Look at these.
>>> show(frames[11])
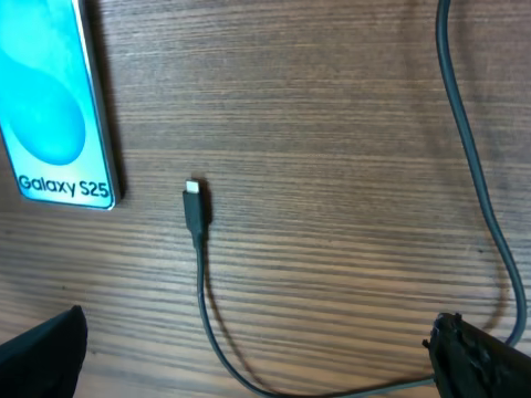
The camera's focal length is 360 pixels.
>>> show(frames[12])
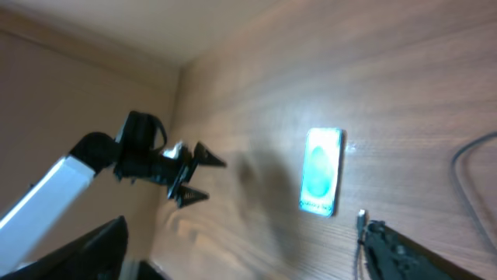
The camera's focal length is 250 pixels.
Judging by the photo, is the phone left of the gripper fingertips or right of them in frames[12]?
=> right
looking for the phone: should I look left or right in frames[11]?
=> left
